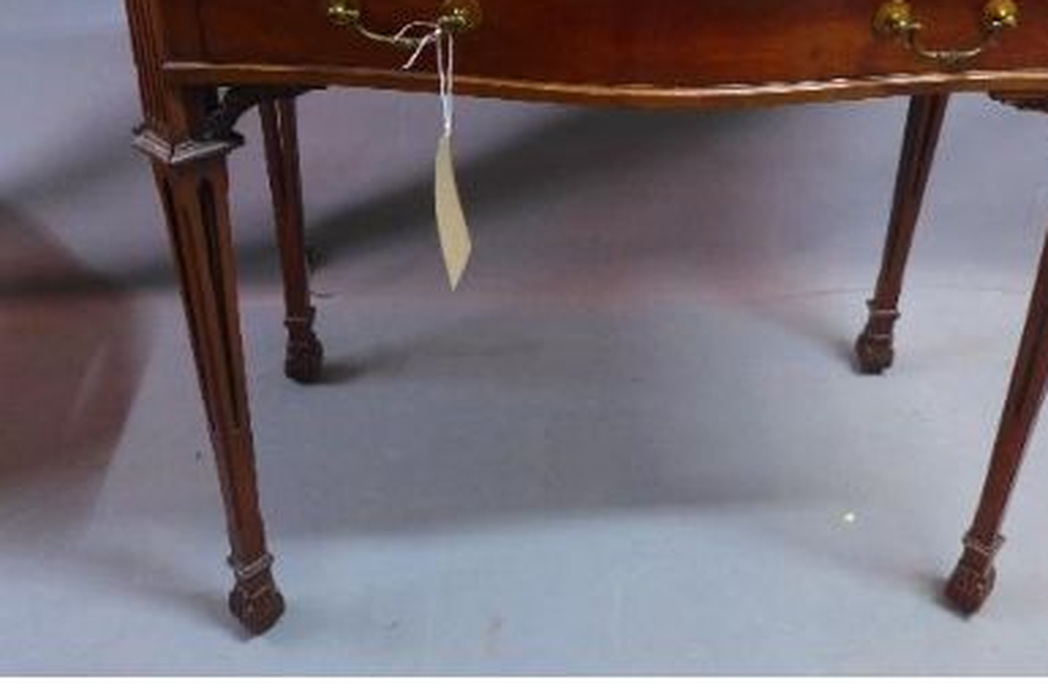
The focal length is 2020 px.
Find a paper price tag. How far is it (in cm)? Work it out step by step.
Location: (450, 213)
Edges: (442, 134), (453, 289)
Size in pixels = √((453 − 442)² + (289 − 134)²) = 155 px
Real size ≈ 12.6 cm
Distance = focal length × real size / size in pixels = 2020 × 12.6 / 155 = 164.2 cm
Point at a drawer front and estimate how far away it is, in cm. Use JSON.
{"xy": [649, 9], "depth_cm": 158.0}
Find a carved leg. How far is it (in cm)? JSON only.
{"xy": [1041, 344], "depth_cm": 183.9}
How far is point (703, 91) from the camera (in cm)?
161.9
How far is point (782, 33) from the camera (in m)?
1.600
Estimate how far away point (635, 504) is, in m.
2.126
